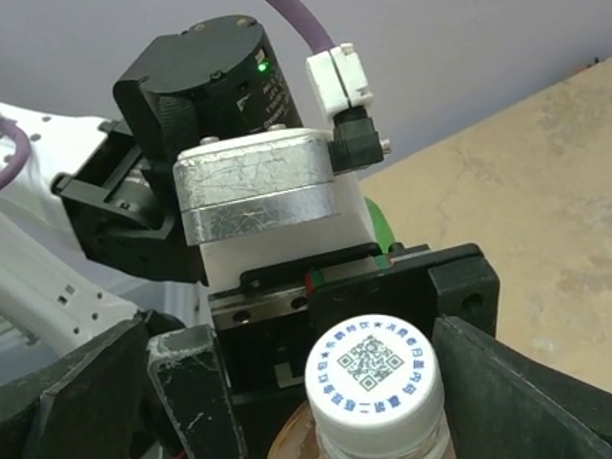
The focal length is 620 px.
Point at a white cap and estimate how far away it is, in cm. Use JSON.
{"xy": [374, 389], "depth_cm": 12.9}
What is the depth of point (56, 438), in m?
0.087
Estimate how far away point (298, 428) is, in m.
0.180
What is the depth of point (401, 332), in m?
0.141
